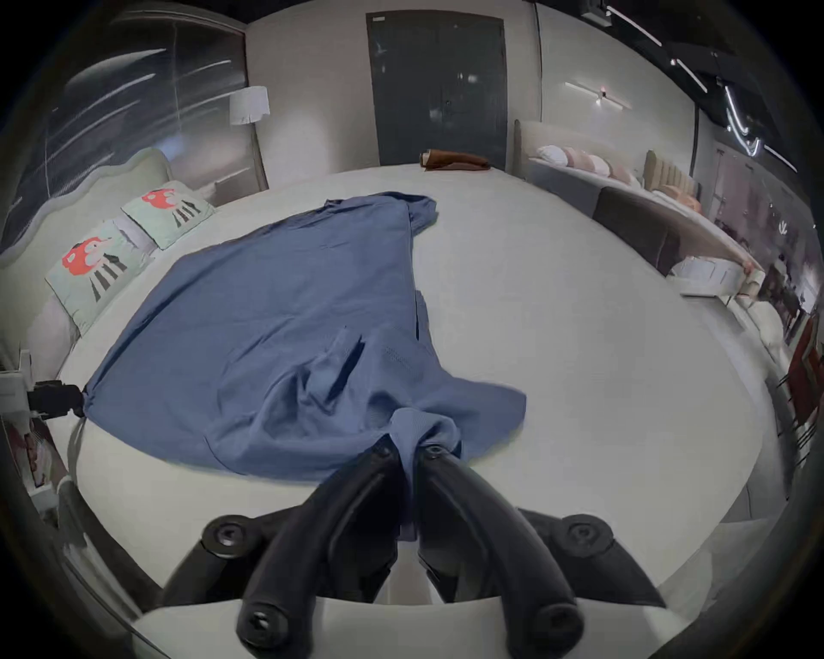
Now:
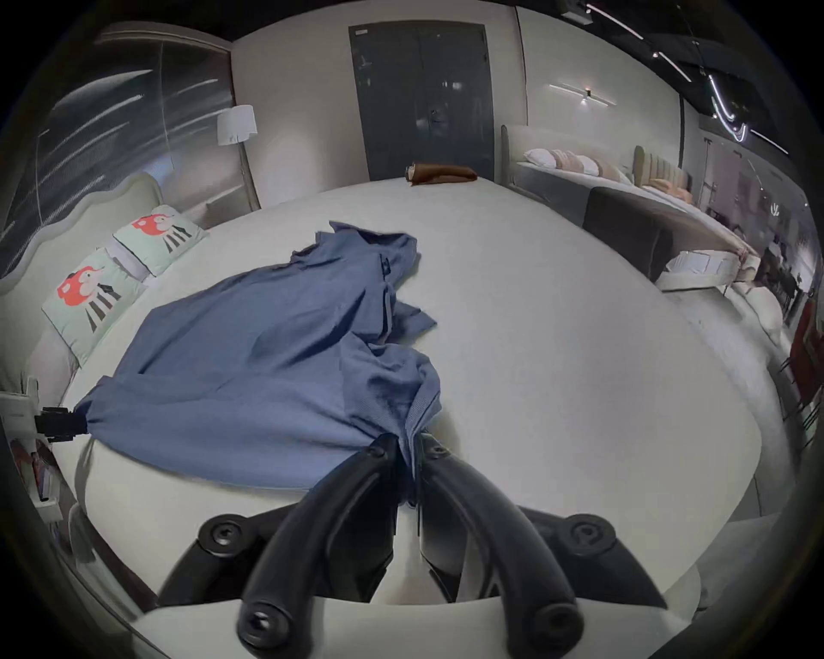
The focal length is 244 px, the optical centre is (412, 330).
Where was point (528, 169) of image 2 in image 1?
[540, 165]
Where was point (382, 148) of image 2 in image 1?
[394, 135]
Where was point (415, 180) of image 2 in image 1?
[429, 166]
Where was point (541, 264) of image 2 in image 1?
[555, 247]
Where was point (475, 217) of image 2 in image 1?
[490, 202]
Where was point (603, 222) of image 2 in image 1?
[611, 222]
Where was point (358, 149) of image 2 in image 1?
[370, 135]
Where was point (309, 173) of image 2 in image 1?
[319, 157]
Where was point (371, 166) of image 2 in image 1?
[382, 153]
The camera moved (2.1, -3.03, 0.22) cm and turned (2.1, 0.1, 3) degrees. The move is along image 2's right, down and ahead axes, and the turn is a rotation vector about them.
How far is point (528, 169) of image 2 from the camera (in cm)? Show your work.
In image 1: (540, 165)
Lens distortion: too large to triangulate
Depth ≈ 188.8 cm
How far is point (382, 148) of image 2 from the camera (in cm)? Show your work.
In image 1: (394, 135)
Lens distortion: too large to triangulate
Depth ≈ 216.4 cm
